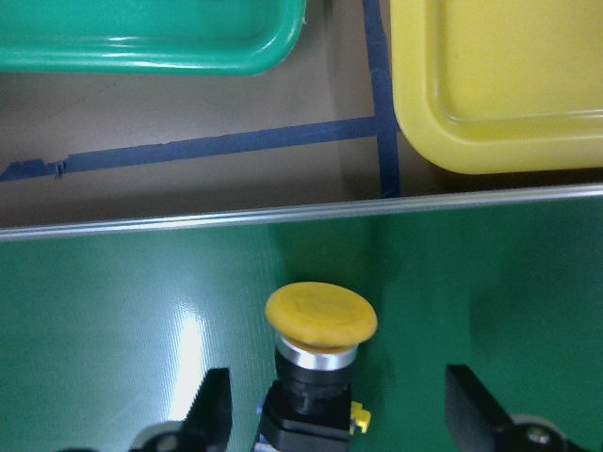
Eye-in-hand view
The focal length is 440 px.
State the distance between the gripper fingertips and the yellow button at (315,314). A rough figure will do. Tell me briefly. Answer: Right now, the yellow button at (315,314) is 3 centimetres from the gripper tips.
